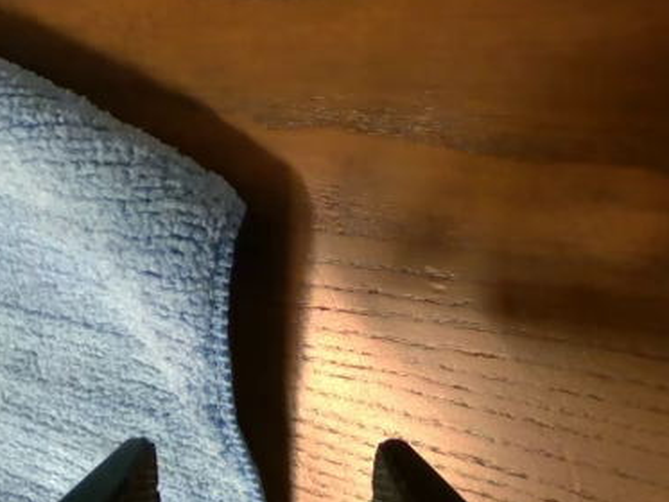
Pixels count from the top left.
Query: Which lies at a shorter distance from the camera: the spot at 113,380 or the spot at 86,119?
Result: That's the spot at 86,119.
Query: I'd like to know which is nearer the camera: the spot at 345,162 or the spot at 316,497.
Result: The nearer one is the spot at 345,162.
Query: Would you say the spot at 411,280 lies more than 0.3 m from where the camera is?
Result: no
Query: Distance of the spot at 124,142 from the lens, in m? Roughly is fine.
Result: Estimated at 0.13 m.
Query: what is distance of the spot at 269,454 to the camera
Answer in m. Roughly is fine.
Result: 0.15 m, roughly.
